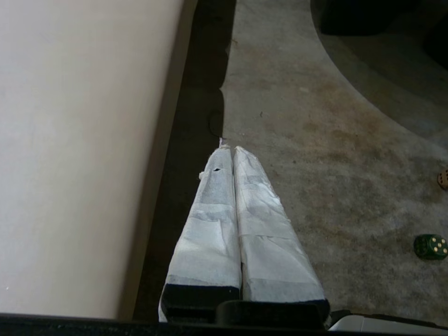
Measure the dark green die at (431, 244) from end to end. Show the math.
True size ≈ 5.9 cm
Opposite edges: (431, 234), (431, 259)
Apparent size = 259 - 234 = 25 px
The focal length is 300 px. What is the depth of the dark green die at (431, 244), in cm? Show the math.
Depth = focal length * true size / apparent size = 300 * 5.9 / 25 = 70.8 cm
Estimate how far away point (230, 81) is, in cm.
90.6
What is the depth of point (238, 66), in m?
0.933
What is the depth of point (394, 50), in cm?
103.3
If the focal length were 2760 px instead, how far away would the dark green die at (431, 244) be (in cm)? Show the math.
Depth = focal length * true size / apparent size = 2760 * 5.9 / 25 = 651.4 cm
